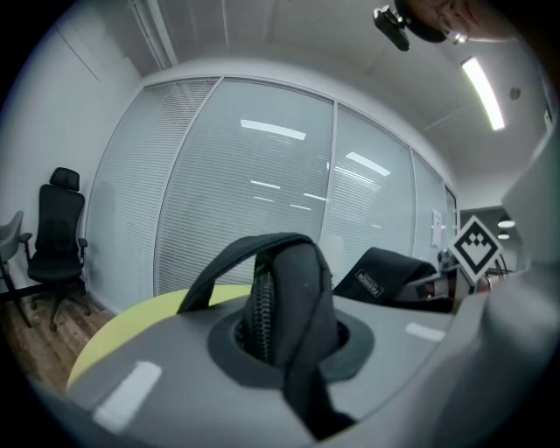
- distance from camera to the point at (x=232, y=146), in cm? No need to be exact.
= 80
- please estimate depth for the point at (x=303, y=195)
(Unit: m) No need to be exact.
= 0.87
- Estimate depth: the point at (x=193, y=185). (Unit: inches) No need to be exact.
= 29
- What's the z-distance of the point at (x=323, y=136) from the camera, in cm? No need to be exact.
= 93
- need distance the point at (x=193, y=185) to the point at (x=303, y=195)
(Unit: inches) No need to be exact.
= 29
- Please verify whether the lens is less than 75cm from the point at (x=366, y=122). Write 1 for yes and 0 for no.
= 0
